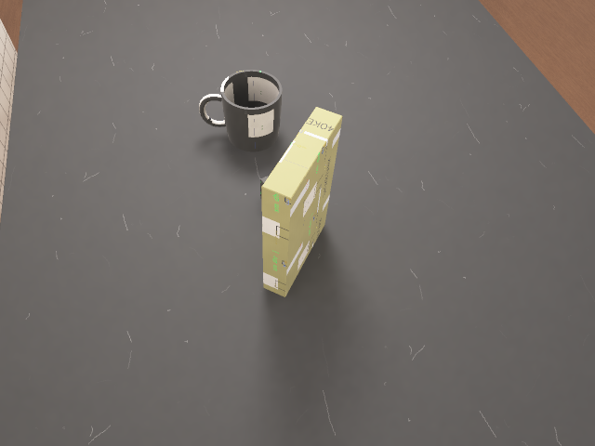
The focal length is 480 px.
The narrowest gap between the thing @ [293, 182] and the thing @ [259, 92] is 14.1 cm.
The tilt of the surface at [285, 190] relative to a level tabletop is 1°.
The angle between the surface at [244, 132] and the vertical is 3°.
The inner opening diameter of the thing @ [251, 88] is 8.3 cm.
